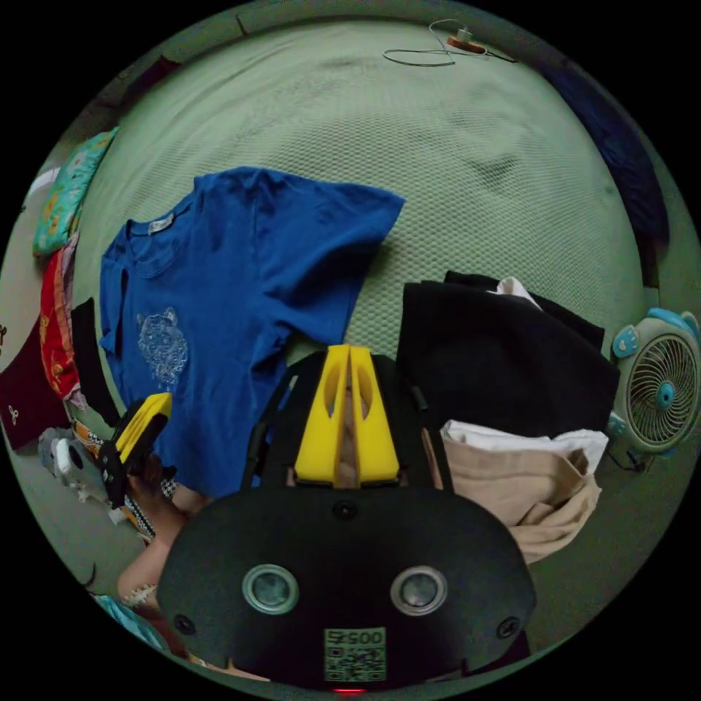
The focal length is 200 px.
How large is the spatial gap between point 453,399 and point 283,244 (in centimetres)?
24.4

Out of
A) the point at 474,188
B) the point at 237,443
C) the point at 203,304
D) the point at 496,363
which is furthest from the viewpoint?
the point at 237,443

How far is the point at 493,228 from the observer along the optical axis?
199mm

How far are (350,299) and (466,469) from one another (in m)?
0.201

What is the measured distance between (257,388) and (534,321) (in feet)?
1.050

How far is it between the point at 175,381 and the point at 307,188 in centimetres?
38.2

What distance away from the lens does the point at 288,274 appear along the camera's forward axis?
22.4 centimetres

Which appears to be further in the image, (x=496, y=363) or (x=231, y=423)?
(x=231, y=423)

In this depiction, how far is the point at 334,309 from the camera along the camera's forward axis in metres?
0.235

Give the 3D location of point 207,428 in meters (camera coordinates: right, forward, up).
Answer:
(-0.273, 0.308, -0.140)

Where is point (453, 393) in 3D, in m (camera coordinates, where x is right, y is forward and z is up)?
(0.072, 0.136, -0.028)

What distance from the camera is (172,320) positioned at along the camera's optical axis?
260mm

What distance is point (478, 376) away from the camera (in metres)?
0.130

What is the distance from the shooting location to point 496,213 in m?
0.194

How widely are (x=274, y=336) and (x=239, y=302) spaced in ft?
0.235

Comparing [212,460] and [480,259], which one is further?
[212,460]

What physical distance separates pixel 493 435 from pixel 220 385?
1.144ft

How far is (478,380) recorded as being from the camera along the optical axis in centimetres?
13.0

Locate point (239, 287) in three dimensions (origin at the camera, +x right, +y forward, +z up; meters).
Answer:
(-0.149, 0.233, 0.086)

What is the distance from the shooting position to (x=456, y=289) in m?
0.132

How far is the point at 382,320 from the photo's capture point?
0.774ft

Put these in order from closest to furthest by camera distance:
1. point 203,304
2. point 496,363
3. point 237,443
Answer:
point 496,363 → point 203,304 → point 237,443

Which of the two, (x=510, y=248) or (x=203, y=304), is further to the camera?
(x=203, y=304)
